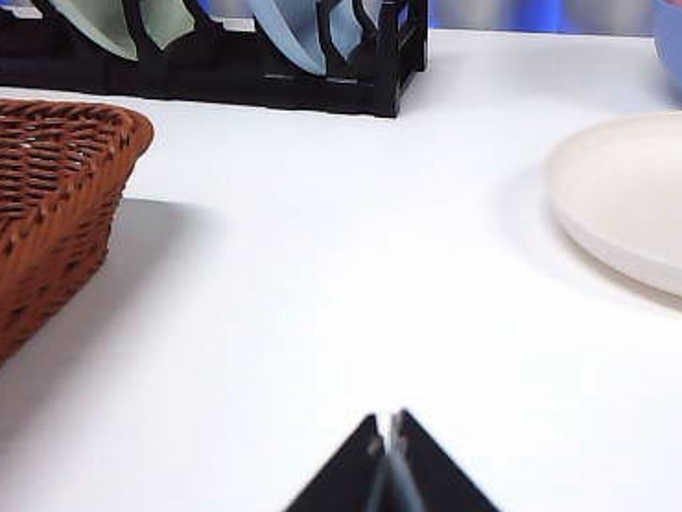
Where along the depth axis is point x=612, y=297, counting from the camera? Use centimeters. 37.8cm
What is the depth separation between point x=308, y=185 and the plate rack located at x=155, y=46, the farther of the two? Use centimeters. 12.2cm
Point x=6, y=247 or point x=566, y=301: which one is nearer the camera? Point x=6, y=247
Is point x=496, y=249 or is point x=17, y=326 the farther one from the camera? Point x=496, y=249
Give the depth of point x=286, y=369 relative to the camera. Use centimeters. 34.4cm
